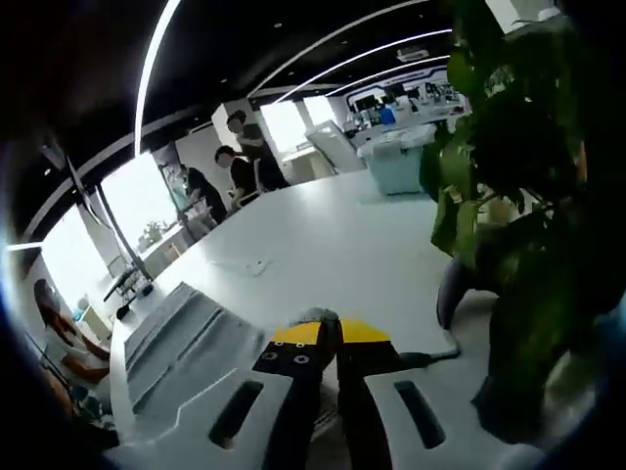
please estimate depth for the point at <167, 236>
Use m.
It's 2.16 m away.
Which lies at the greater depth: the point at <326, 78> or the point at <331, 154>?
The point at <326, 78> is the farther one.
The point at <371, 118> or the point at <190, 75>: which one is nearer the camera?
The point at <190, 75> is in front.
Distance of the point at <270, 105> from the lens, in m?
I'd estimate 4.83 m.
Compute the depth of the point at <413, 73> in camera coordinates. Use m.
It's roughly 4.35 m from the lens.
